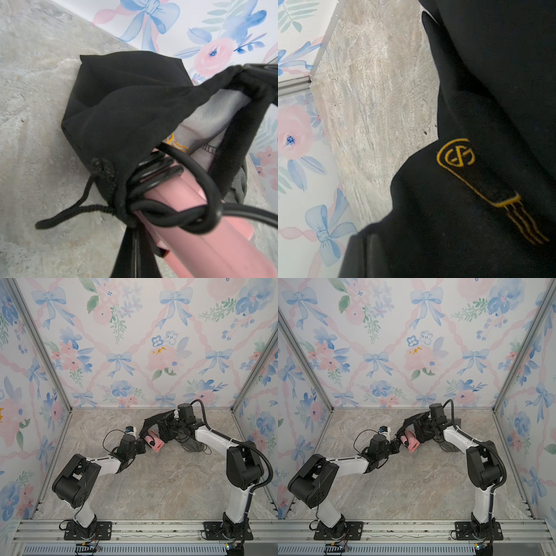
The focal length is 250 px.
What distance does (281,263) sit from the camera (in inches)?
24.80

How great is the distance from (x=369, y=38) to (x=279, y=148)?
0.472m

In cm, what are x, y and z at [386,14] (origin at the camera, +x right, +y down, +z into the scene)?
(-3.8, -14.2, 29.7)

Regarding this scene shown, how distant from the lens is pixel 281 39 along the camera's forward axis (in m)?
0.439

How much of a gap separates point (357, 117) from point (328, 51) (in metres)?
0.151

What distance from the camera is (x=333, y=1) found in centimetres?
39.4

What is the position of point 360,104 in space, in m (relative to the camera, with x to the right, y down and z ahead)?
(-0.101, -0.056, 0.429)

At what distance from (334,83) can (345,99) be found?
0.175 ft

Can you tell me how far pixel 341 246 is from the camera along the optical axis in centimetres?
71.2

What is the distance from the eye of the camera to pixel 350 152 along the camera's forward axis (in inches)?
20.67

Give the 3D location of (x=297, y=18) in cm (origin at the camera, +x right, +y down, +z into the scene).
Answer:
(-21.1, -19.7, 39.9)

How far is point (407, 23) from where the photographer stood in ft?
0.887

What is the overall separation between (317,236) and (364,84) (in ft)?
1.546

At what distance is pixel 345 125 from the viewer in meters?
0.511

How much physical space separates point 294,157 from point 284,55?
28.7cm

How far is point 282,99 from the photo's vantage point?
672 mm

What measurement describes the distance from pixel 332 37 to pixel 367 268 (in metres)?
0.456

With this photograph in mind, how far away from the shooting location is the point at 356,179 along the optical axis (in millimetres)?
532
